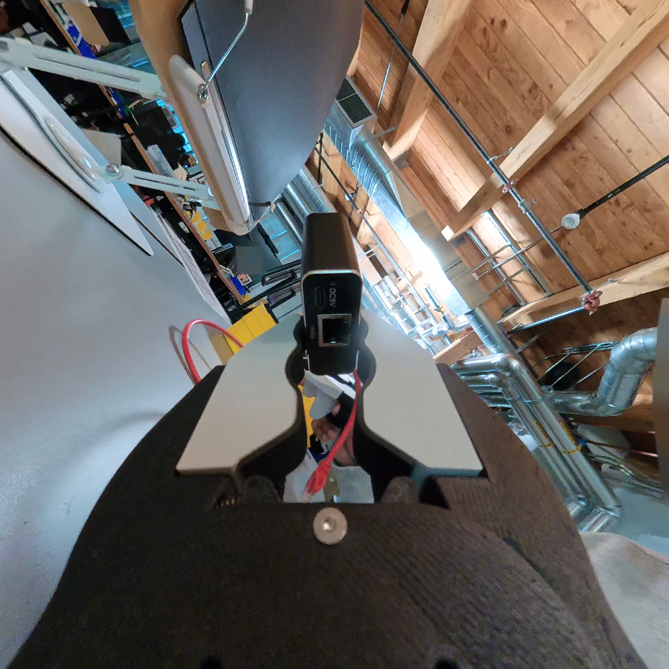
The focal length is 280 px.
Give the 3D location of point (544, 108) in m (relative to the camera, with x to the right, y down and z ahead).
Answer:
(1.614, -1.734, 2.157)

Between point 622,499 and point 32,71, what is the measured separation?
281.80 inches

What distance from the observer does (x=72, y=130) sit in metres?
0.401

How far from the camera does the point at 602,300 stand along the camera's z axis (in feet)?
7.126

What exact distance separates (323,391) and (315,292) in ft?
0.895

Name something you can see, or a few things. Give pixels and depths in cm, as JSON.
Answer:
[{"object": "switch", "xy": [331, 294], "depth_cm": 10.5}]

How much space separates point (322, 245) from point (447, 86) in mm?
3664

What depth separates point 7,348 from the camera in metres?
0.105

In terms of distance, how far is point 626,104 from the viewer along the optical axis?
1.788 meters

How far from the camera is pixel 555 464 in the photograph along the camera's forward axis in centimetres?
269.3

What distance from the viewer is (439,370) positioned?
90 millimetres

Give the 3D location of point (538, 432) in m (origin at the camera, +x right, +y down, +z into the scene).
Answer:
(1.970, 0.947, 2.710)

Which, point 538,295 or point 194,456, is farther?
point 538,295

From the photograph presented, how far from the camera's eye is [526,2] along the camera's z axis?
1.933m

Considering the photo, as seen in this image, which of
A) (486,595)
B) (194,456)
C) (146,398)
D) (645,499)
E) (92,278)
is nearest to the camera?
(486,595)

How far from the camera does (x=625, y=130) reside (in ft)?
6.072

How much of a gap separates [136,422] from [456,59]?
3.649 meters

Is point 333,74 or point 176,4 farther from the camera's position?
point 333,74
